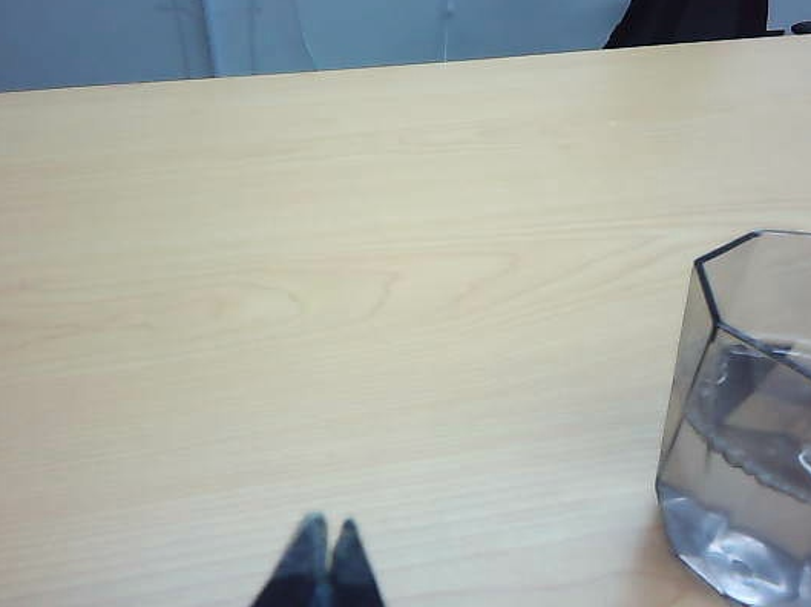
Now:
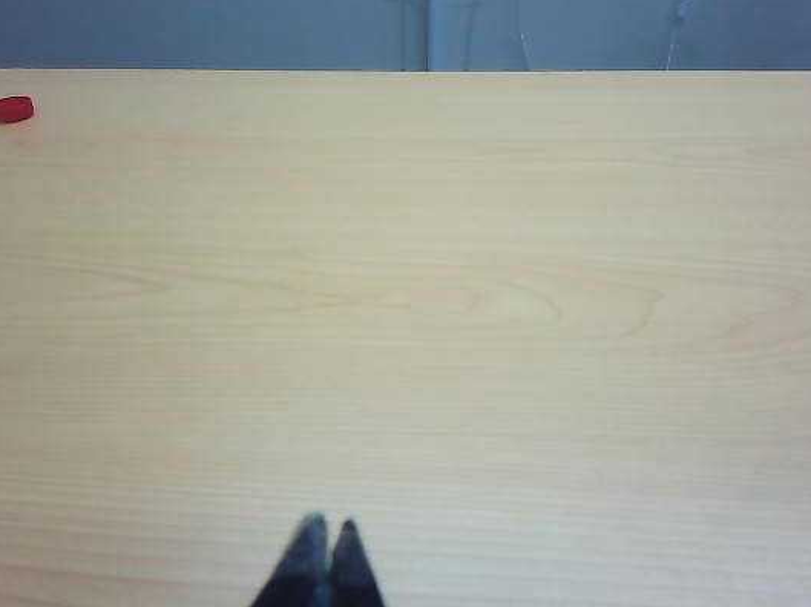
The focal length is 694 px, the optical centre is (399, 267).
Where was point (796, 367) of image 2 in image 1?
[511, 323]
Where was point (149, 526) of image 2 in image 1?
out of view
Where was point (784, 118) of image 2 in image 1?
[513, 100]
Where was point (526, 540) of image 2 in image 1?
[258, 536]
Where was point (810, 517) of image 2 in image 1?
[516, 456]
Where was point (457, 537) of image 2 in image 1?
[188, 549]
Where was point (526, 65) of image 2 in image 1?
[313, 66]
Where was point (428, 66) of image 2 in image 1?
[214, 74]
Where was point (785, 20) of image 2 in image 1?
[540, 9]
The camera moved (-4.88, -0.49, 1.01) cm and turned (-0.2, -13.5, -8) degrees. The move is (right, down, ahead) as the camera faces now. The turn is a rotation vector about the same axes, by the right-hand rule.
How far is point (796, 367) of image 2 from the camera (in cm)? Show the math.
In image 1: (511, 323)
Lens distortion: small
Without the rotation = (511, 323) rotated by (0.2, 13.5, 8) degrees = (679, 352)
Parallax in x = 679 - 796 = -117 px
Pixels from centre = 679 - 399 = 280 px
Depth = (focal length * move right - pixels from centre * move ahead) / parallax = (694 * (-4.88) - 280 * 1.01) / (-117) = (-3386.72 - 282.8) / (-117) = -3669.52 / (-117) = 31.4 cm
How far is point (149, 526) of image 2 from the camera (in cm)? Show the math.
In image 1: out of view, so can't triangulate
Depth by eye ~ 25.7 cm
